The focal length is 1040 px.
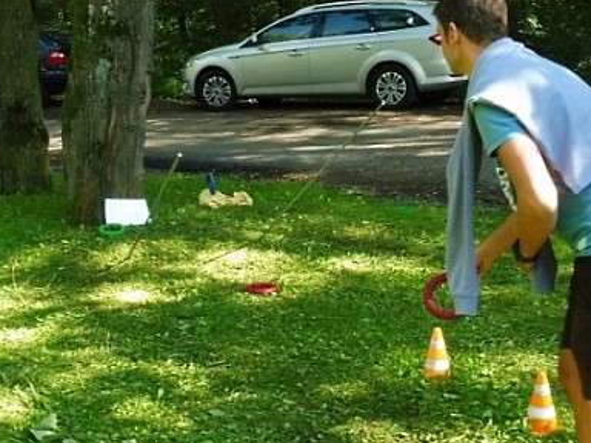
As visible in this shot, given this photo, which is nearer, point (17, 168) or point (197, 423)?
point (197, 423)

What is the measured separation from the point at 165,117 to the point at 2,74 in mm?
6895

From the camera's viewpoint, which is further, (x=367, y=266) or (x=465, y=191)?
(x=367, y=266)

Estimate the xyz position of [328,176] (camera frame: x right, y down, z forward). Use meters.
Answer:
(0.34, -0.47, 10.67)

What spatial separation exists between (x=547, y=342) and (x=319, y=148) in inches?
287

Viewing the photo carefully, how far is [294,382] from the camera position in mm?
4985

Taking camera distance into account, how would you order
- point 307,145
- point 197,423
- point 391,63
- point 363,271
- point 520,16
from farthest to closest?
point 520,16 > point 391,63 > point 307,145 > point 363,271 > point 197,423

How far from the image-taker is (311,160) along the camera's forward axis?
11.6 m

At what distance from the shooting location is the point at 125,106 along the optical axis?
785cm

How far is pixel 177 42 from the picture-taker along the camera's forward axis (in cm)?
2513

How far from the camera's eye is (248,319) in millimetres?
5941

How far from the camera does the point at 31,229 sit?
817 centimetres

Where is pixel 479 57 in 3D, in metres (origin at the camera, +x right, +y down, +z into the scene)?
(0.53, -0.47, 2.98)

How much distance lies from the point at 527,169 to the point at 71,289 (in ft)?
14.8

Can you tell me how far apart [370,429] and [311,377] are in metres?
0.66

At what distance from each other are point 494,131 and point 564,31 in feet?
54.1

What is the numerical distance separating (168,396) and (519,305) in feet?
7.28

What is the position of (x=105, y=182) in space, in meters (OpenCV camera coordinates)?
(-1.47, -0.30, 7.97)

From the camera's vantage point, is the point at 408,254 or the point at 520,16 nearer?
the point at 408,254

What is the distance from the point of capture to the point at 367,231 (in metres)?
7.86

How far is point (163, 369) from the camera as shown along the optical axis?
5191 millimetres

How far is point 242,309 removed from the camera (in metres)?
6.12

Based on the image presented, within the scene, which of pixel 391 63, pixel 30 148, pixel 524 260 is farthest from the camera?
pixel 391 63
